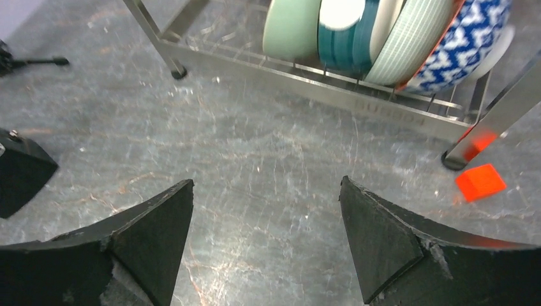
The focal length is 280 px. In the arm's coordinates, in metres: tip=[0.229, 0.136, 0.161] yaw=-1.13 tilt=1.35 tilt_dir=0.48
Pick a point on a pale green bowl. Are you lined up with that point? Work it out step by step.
Pale green bowl: at (289, 33)
Where the gripper would land if lowered vertically: (297, 235)
Error right in the picture ≈ 0.014 m, after correcting for the viewing angle (in raw pixels, the point is left of the landing spot)
Error up in the picture ≈ 0.169 m
Picture right, in the arm's axes = (cos(yaw), sin(yaw)) = (cos(-1.13), sin(-1.13)) = (0.427, -0.904)
Picture up, in the arm's axes = (-sin(yaw), cos(yaw)) = (0.904, 0.427)
Move = error right * picture right + error up * picture up = 0.014 * (0.427, -0.904) + 0.169 * (0.904, 0.427) = (0.159, 0.060) m
New position = tip + move = (0.229, 0.136) + (0.159, 0.060) = (0.388, 0.196) m
Length of the move = sqrt(0.159^2 + 0.060^2) = 0.170 m
Lined up (within 0.02 m)? 0.170 >= 0.02, so no
